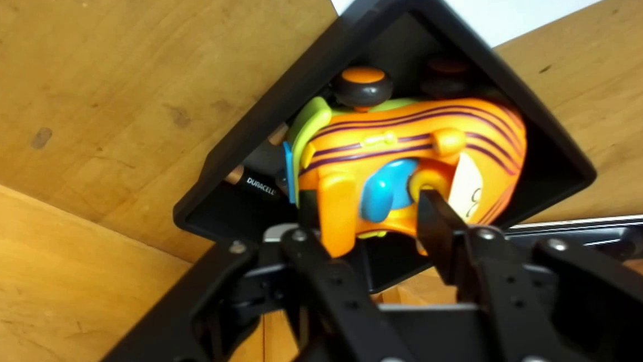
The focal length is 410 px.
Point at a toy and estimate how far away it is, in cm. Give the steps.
Position in the image: (377, 149)
Edge pixels: (287, 174), (522, 122)
Size in the image = sqrt((522 - 287)**2 + (174 - 122)**2) = 241 px
Physical size ~ 10.9 cm
Distance from the camera = focal length * physical size / size in the image = 410 * 10.9 / 241 = 18.5 cm
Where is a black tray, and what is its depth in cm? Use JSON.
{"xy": [227, 215], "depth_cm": 24.5}
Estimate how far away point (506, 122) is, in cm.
17.9
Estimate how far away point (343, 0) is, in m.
0.188
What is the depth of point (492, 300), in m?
0.089
